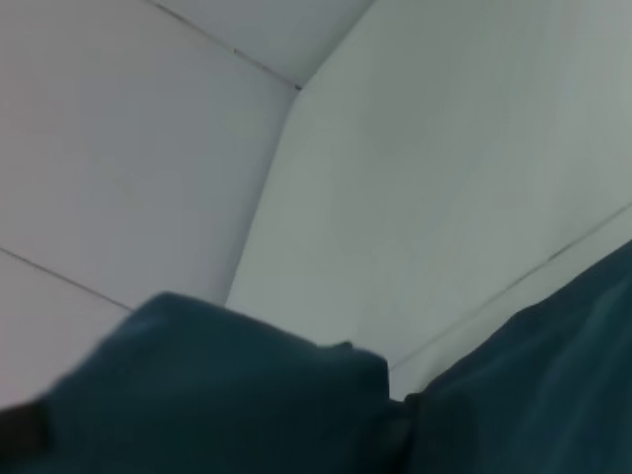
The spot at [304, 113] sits 126.9 centimeters from the camera.
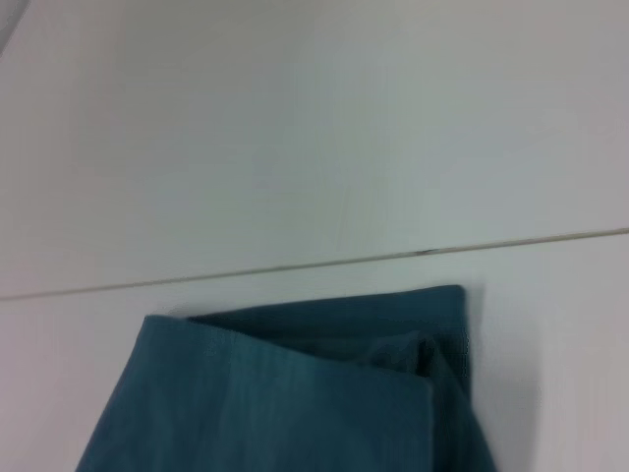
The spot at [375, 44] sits 52.7 centimeters from the camera.
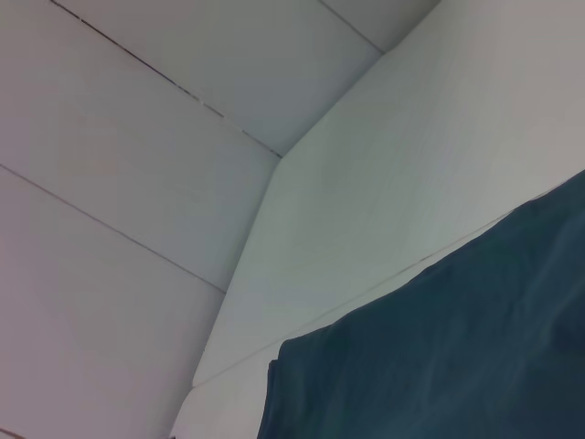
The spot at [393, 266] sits 58.6 centimeters from the camera.
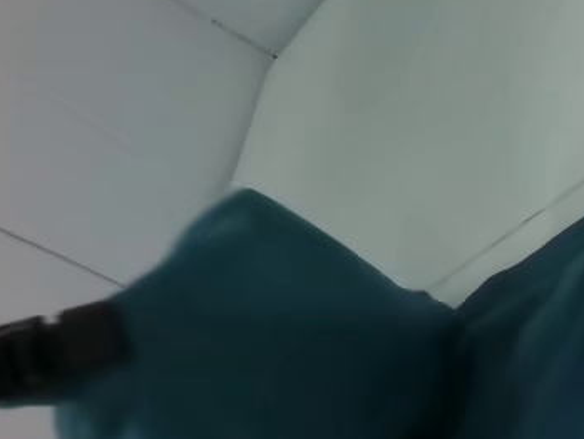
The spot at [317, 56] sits 114.7 centimeters from the camera.
